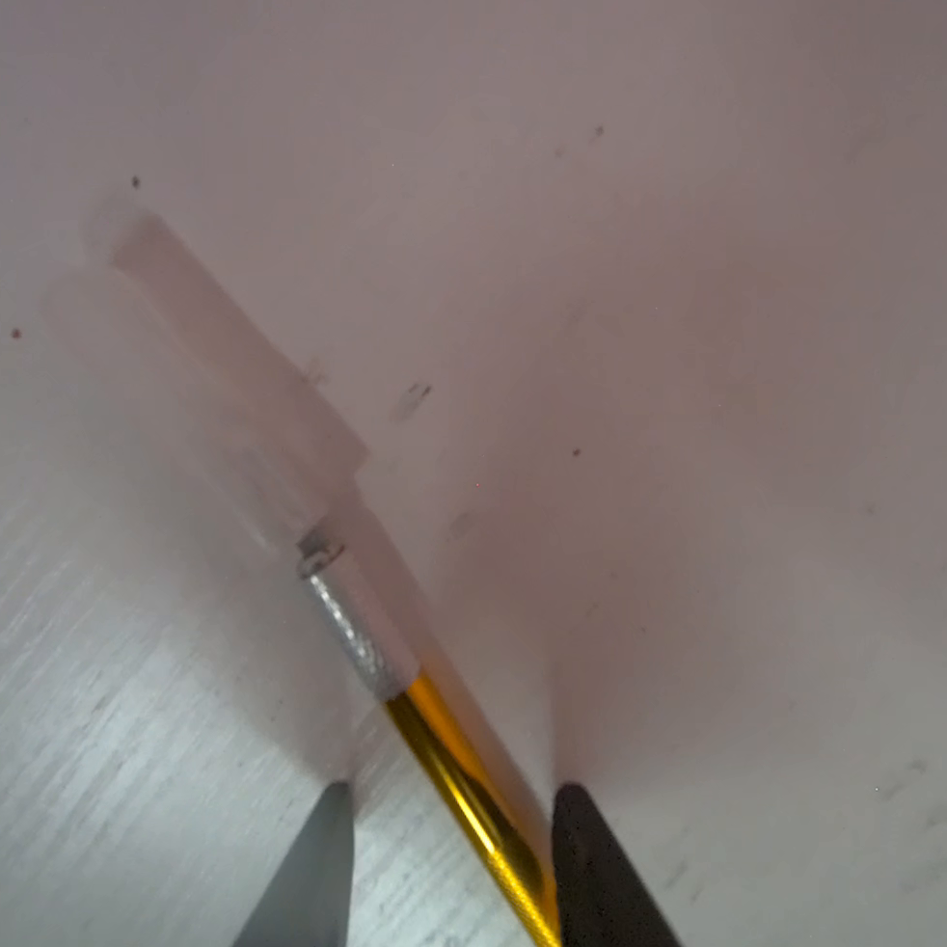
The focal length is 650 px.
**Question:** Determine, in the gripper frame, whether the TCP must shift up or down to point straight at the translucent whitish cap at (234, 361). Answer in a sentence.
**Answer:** To aim directly at the translucent whitish cap at (234, 361), the end effector must shift, in its own frame, up.

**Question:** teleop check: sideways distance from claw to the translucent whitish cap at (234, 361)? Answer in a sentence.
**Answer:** The lateral offset of the translucent whitish cap at (234, 361) from the gripper fingertips is 1.2 in to the left.

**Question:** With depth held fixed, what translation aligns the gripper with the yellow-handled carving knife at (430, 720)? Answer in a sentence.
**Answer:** Getting the TCP in line with the yellow-handled carving knife at (430, 720) takes 0.1 in to the left and 0.5 in up.

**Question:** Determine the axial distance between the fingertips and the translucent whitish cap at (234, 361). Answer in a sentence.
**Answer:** Depth-wise, along the approach, the translucent whitish cap at (234, 361) lies in front of the fingers by 0.8 in.

